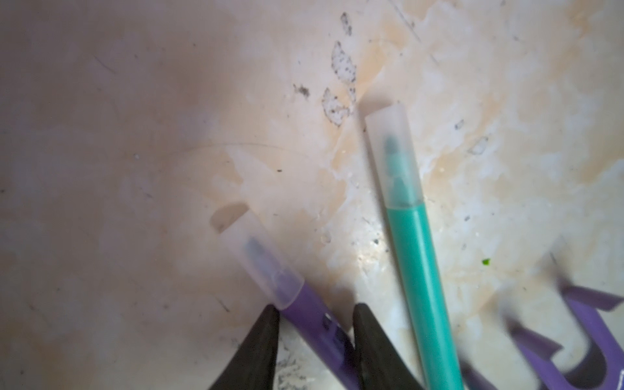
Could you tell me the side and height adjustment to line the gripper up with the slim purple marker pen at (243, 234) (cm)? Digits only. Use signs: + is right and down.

[-3.0, -3.2]

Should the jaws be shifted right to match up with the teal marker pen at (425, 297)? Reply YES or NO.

YES

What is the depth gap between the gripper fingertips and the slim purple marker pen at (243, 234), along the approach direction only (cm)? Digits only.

1.2

